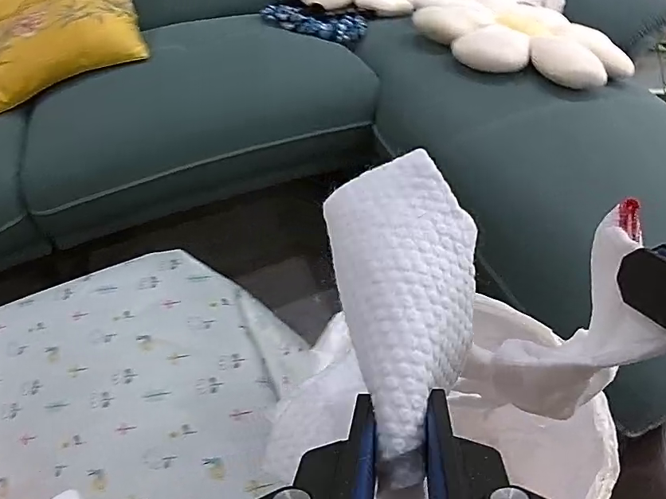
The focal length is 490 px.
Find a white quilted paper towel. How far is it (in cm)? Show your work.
Position in the image: (406, 289)
Edge pixels: (349, 331), (473, 308)
Apparent span = √((473 − 349)² + (331 − 308)²) = 126 px
Actual span ≈ 3.5 cm
Distance = focal length × actual span / apparent span = 490 × 3.5 / 126 = 13.6 cm
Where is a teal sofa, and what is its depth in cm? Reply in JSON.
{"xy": [207, 98], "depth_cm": 77.8}
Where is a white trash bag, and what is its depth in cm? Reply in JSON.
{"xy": [597, 448], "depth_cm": 36.4}
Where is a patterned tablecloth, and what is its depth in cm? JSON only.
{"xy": [95, 368], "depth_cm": 36.7}
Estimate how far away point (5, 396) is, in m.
0.328
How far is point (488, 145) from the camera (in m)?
0.759
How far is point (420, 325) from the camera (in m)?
0.122
